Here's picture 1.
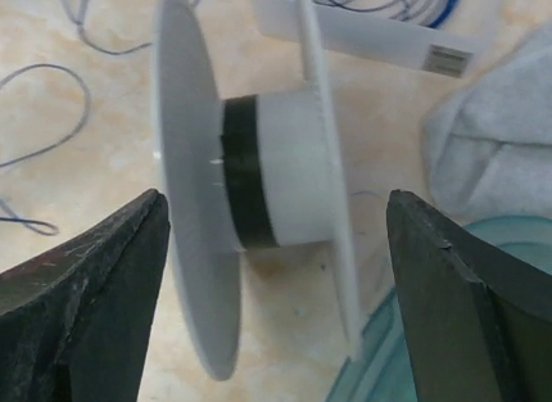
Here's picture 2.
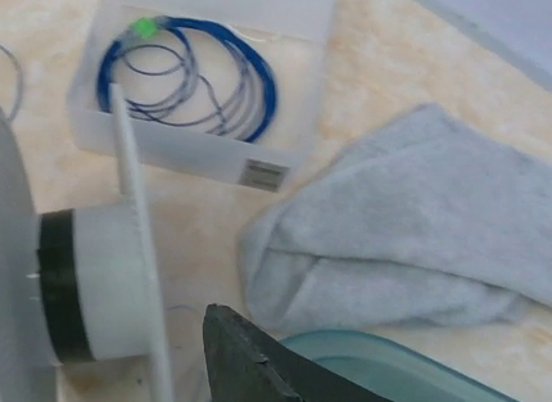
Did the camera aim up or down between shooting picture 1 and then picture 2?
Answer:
Up
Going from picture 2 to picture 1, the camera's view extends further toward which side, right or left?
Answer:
Left
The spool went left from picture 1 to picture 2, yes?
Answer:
Yes
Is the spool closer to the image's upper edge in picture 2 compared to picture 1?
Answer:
No
